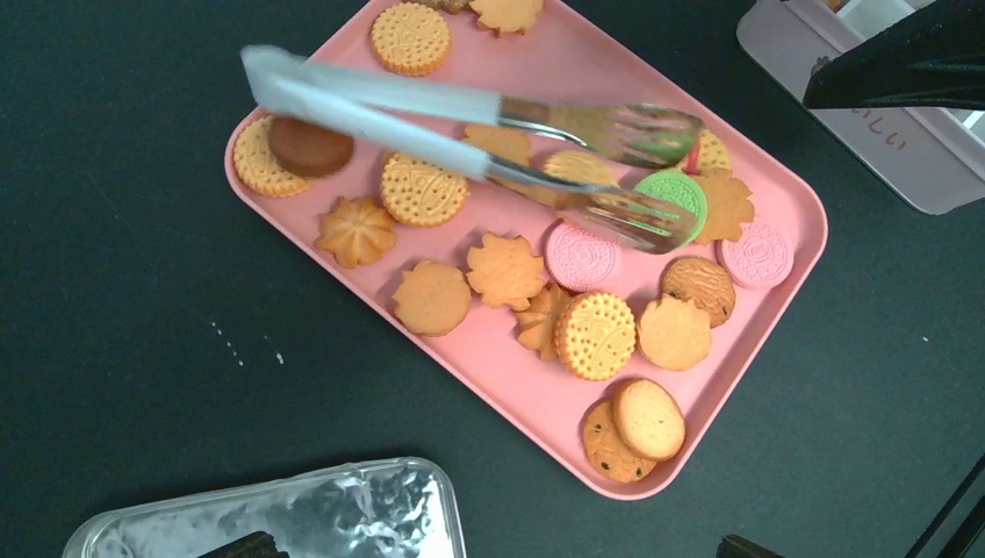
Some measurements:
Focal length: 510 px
**Question:** The orange cookie seen at (504,264) — how wide is it in reality, in mm?
**Answer:** Around 39 mm

**Question:** the pale pink cookie seen at (583,258) how wide
Report lengths in mm.
**Answer:** Around 40 mm

